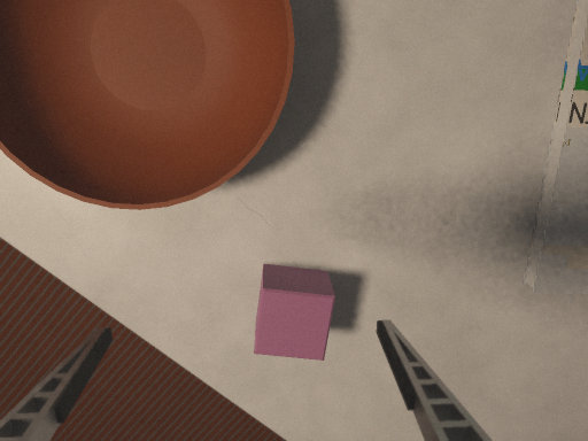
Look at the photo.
How far off is the cube from whoever took this picture?
28.6 centimetres
Work out how far left or right the cube is from the claw.
right 2.1 centimetres
What vertical correction in the tool frame aligns the tool tip with the bowl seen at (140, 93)?
up 7.1 centimetres
what in-plane offset gets the end effector aligned with pixel (461, 86) in the wrist cam view
right 13.3 centimetres, up 7.5 centimetres
